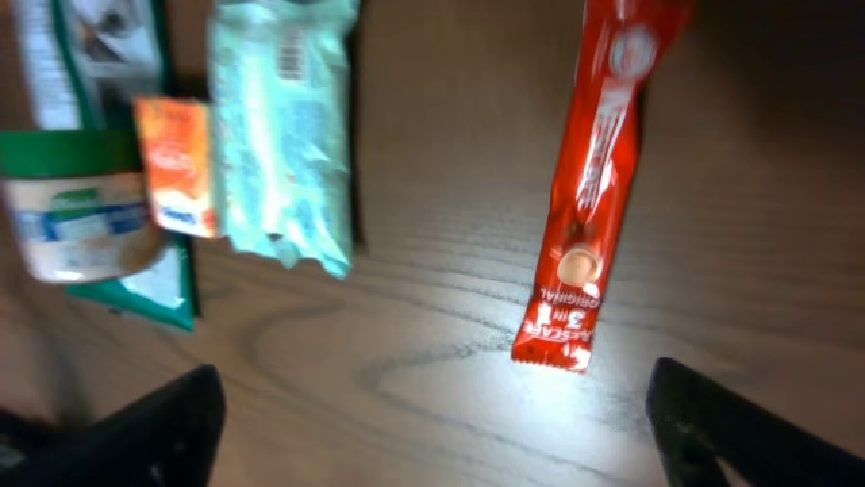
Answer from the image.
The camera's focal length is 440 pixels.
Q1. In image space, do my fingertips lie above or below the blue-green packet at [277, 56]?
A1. below

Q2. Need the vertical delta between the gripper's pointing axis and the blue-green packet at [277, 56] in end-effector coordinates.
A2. up: 6.5 cm

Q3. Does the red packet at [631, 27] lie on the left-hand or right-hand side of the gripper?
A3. right

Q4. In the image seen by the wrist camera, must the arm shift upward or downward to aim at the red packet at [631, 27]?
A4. up

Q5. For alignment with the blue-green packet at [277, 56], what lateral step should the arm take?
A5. left: 7.1 cm

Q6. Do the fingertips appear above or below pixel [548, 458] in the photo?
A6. above

